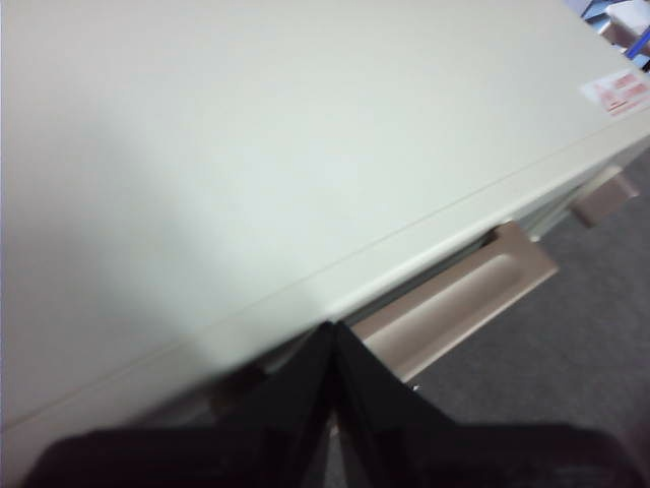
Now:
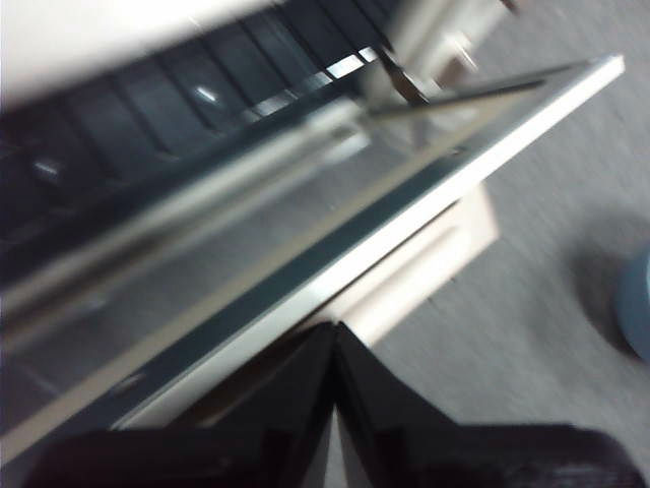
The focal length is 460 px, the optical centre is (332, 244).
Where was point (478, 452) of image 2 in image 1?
on the gripper
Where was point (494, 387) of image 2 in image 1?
out of view
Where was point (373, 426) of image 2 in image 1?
on the gripper
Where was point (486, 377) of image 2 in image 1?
out of view
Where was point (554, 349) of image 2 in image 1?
out of view
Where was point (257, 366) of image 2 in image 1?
moved
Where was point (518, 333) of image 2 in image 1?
out of view
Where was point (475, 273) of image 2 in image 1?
hidden
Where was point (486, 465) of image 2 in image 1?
on the gripper
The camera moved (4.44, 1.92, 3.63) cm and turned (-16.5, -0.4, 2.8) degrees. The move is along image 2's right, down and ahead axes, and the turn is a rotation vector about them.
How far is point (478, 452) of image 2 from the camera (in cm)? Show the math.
Match in image 1: it moves with the camera, so can't triangulate
Estimated depth ≈ 5.3 cm
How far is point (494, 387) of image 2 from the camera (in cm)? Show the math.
Match in image 1: out of view, so can't triangulate
Estimated depth ≈ 31.4 cm
